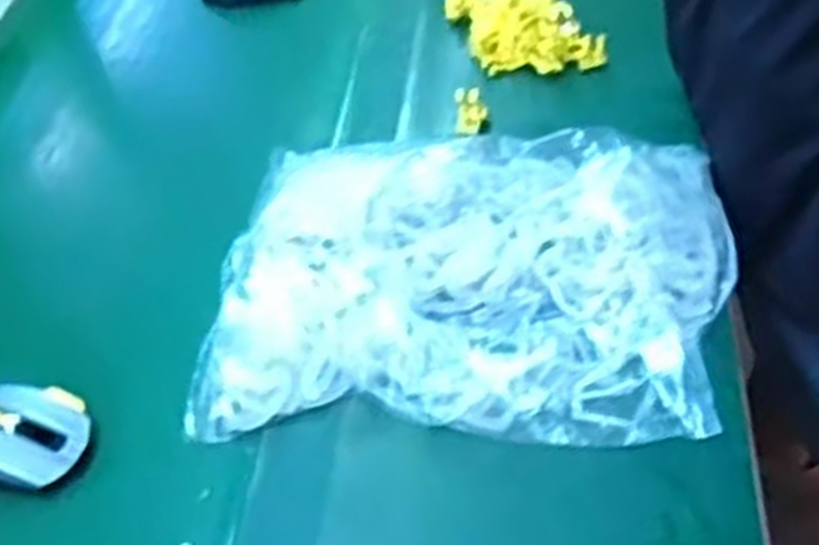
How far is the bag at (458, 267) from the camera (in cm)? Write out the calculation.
Edge pixels: (220, 281), (735, 284)
Real size ≈ 34.4 cm
Size in the image = √((735 - 220)² + (284 - 281)²) = 515 px
Focal length ≈ 1050 px
Distance = focal length × real size / size in the image = 1050 × 34.4 / 515 = 70.1 cm
